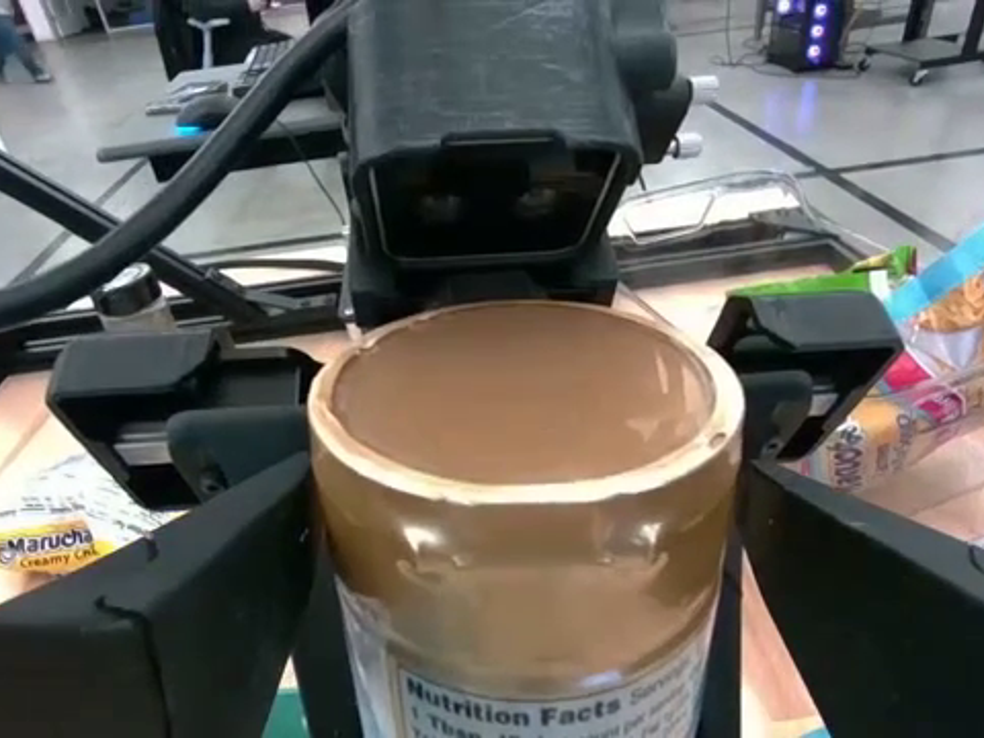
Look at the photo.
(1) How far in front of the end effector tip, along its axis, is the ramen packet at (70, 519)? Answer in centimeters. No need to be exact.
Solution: Roughly 22 centimeters
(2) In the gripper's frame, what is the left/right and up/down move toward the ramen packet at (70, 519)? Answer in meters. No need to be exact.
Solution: 0.23 meters to the left, then 0.15 meters down
